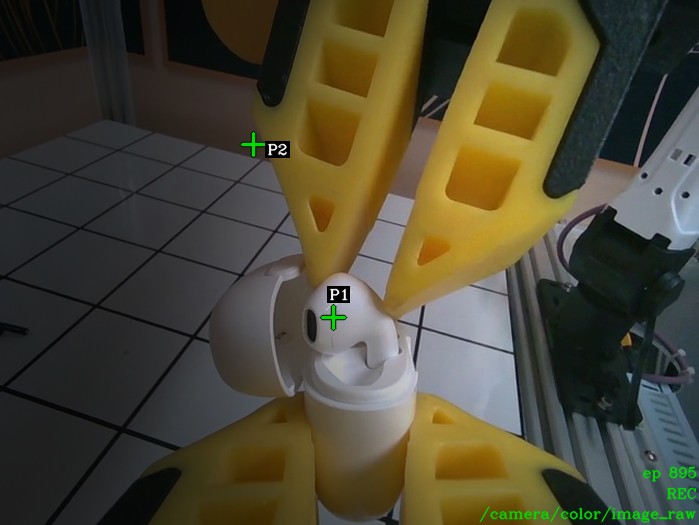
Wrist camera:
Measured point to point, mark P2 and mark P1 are 75.0 cm apart.
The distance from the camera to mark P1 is 7.7 cm.
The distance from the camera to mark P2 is 77.4 cm.
